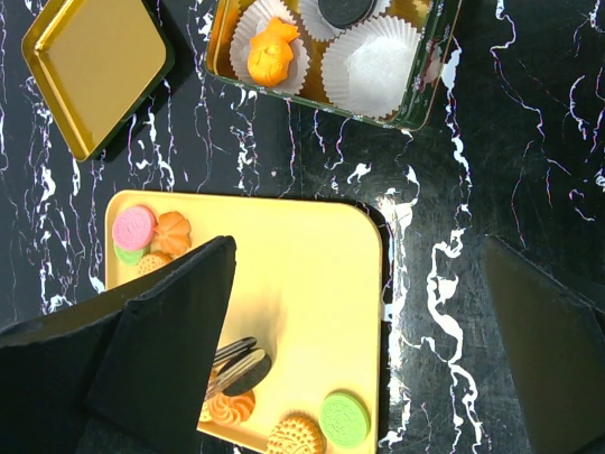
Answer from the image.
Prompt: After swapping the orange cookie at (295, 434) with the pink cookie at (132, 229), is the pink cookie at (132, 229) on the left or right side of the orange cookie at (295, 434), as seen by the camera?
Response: Right

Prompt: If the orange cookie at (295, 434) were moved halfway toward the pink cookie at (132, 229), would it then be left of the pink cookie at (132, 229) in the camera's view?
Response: No

